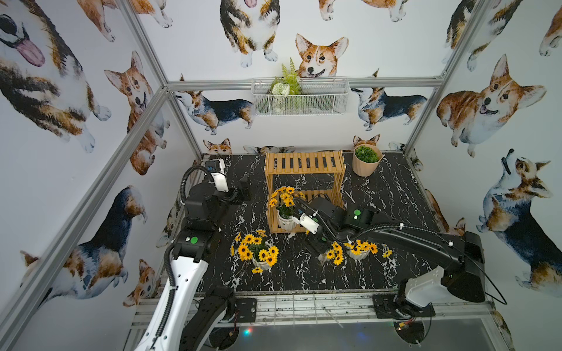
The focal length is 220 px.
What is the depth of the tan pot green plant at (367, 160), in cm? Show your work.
Edges: (367, 144), (367, 176)
True size ≈ 16.7 cm
Size in pixels = 176 − 144 = 32 px
Depth = focal length × true size ÷ size in pixels = 220 × 16.7 ÷ 32 = 114.8 cm
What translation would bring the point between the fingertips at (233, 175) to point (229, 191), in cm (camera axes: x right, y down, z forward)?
1.6, 4.4, -9.5
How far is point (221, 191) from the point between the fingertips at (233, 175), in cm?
10.7
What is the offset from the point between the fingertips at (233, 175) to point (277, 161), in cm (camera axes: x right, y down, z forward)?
13.1, -5.3, 12.8
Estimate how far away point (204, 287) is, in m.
0.81
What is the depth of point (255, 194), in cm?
107.0
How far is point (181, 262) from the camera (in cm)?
45.6
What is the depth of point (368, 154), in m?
1.07
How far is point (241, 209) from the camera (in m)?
1.01
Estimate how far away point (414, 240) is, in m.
0.46
